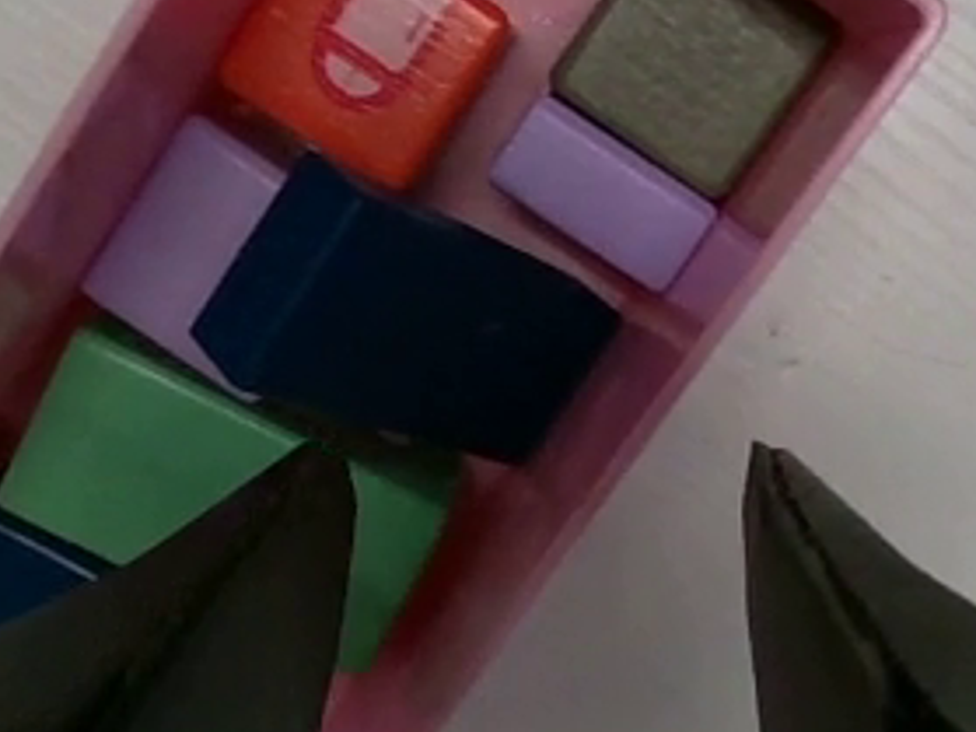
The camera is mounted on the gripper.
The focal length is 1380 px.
Which is nearer to bumping into the top border of the picture: the purple block located at (568, 169) or the blue block located at (372, 309)?
1: the purple block
2: the blue block
1

If the blue block located at (372, 309) is tapped gently on its left side as the camera sees it, so it shifts a bit, are the green block located at (131, 446) and the blue block located at (372, 309) further apart or closer together afterwards?
1: closer together
2: further apart
2

To shift the view from the blue block located at (372, 309) toward the purple block located at (568, 169), should the camera pan left or right?
1: right
2: left
1

Printing this photo line by line beginning at the top, would the blue block located at (372, 309) start printing later than the green block located at (131, 446)?
1: yes
2: no
2

A horizontal line sweeps up the photo from the bottom edge. Which of the purple block located at (568, 169) or the green block located at (131, 446) does it touch first?
1: the purple block
2: the green block
2

To help a person at the camera spot the purple block located at (568, 169), should I tell them it's right or left of the green block located at (131, 446)?
1: left
2: right
2

